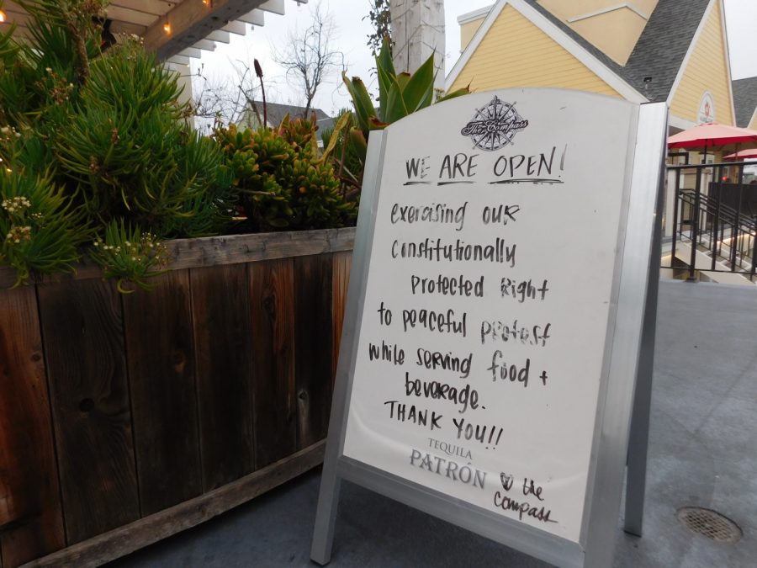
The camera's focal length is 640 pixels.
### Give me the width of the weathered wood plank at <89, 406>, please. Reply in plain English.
Approximately 16 cm.

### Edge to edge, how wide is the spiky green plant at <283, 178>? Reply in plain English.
Close to 44 cm.

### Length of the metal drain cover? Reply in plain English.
About 17 cm.

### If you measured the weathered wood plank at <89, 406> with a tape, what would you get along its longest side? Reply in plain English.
Best guess, 56 cm.

